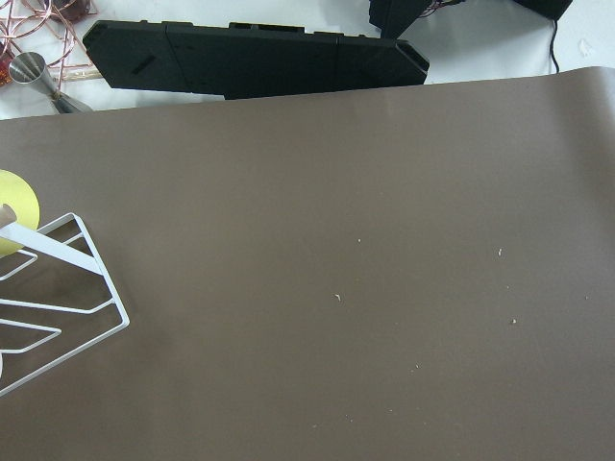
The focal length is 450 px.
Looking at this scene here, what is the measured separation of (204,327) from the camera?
0.443m

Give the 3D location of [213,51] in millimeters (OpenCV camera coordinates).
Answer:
(-105, -202, 496)

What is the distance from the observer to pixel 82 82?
2.044 ft

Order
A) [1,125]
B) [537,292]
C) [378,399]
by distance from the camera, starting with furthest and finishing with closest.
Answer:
[1,125] > [537,292] > [378,399]

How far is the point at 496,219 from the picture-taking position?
0.476 metres

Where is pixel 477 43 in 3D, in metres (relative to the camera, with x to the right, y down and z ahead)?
(0.247, -0.277, 0.653)

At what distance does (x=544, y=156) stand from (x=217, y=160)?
1.185ft

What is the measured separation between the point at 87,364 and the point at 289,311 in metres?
0.201

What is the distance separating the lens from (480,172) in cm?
49.0

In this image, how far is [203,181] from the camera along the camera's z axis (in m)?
0.482

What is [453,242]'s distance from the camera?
46.9cm

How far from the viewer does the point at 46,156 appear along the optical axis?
48.7 cm

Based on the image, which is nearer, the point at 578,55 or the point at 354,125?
the point at 354,125

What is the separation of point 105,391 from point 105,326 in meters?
0.062

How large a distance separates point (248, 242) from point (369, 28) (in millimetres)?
389

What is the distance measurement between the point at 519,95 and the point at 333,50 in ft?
0.727

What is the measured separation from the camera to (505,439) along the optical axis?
1.380ft

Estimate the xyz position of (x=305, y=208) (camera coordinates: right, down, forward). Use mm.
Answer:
(-3, -26, 476)

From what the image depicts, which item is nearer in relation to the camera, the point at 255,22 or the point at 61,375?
the point at 61,375

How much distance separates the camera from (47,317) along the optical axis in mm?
442

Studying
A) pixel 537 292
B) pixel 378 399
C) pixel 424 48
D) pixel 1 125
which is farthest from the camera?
pixel 424 48

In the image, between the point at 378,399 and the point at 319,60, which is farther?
the point at 319,60

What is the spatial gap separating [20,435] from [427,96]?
1.776 ft
